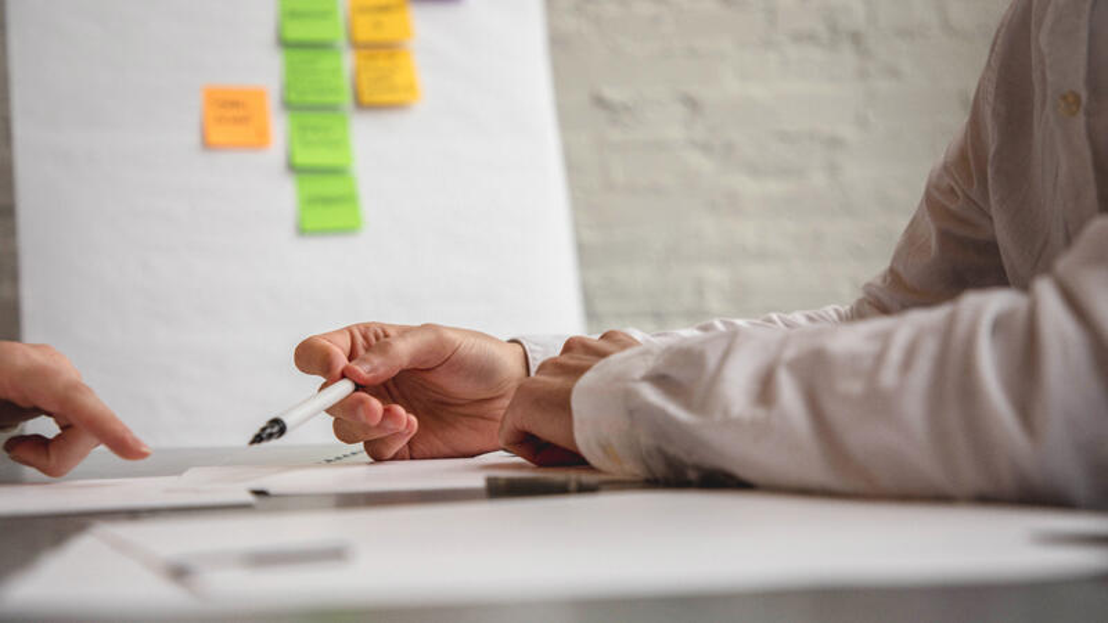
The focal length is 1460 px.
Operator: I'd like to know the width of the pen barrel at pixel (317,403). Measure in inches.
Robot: 0.5
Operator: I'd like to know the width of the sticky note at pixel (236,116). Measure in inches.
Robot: 3.1
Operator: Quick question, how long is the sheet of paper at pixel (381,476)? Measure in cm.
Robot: 28.7
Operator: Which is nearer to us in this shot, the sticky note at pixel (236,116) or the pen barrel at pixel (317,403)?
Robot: pen barrel
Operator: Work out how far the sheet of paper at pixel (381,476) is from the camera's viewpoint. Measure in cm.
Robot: 95.1
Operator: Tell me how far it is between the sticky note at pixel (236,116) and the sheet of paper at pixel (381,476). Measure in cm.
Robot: 92.7
